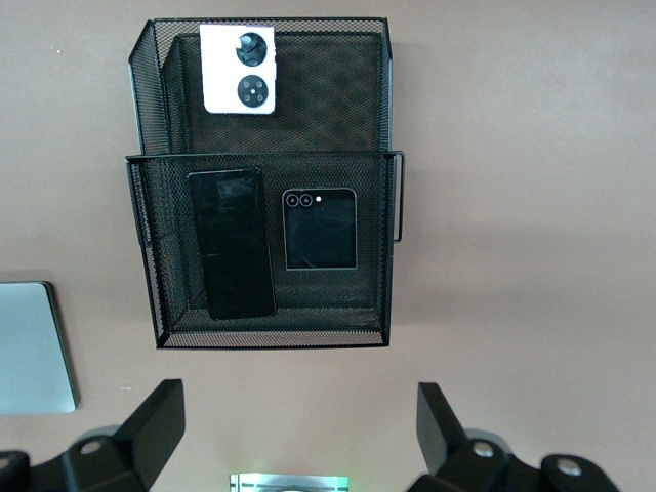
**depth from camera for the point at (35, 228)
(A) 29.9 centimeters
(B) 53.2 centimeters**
(B) 53.2 centimeters

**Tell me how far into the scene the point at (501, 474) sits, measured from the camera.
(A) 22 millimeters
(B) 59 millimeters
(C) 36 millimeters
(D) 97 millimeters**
(D) 97 millimeters

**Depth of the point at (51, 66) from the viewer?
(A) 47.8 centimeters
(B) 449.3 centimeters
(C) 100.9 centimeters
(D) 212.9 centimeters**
(A) 47.8 centimeters

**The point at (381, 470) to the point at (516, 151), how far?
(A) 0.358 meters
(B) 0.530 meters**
(B) 0.530 meters

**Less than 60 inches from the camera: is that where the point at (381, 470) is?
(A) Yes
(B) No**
(A) Yes

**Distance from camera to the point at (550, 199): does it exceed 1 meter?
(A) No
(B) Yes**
(A) No

